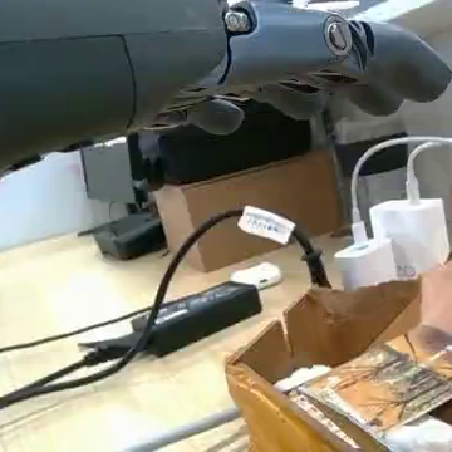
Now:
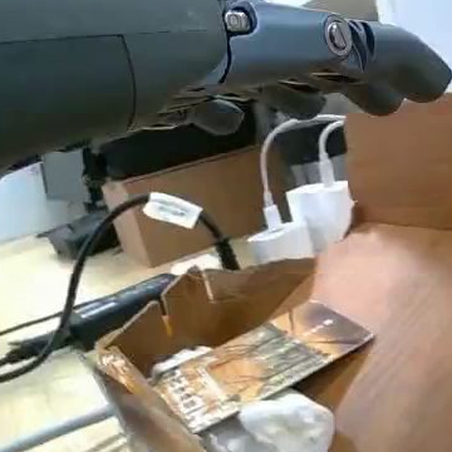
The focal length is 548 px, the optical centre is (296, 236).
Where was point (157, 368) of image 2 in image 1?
[280, 386]
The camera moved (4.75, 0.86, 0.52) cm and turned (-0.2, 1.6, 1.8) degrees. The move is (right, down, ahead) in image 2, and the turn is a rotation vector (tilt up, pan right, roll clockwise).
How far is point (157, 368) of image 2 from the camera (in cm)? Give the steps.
Same point in image 1: (280, 386)
Lens distortion: small
Corrected for the turn = (280, 386) rotated by (0.2, -1.6, -1.8) degrees = (269, 385)
Parallax in x = 269 - 157 = 112 px
Pixels from centre = 269 - 296 = -27 px
Depth = (focal length * move right - pixels from centre * move ahead) / parallax = (548 * 4.75 - (-27) * 0.52) / 112 = (2603 - (-14.04)) / 112 = 2617.04 / 112 = 23.4 cm
